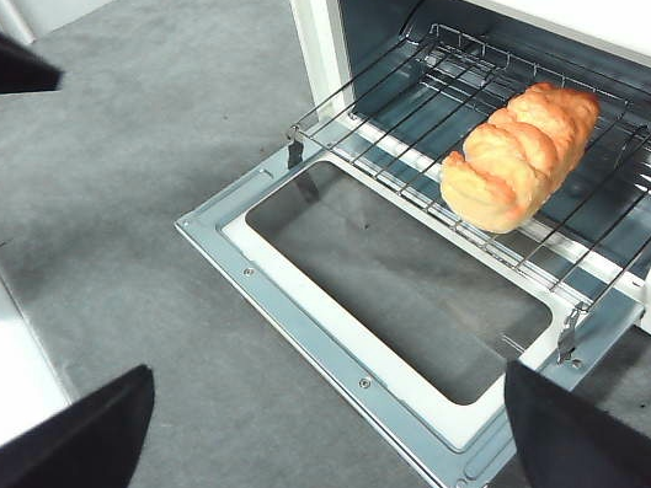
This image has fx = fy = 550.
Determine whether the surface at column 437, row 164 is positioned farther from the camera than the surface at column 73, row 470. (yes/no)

Yes.

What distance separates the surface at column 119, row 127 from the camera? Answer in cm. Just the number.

59.6

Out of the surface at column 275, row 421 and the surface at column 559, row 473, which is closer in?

surface at column 559, row 473

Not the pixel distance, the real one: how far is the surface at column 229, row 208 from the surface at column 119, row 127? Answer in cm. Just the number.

22.0

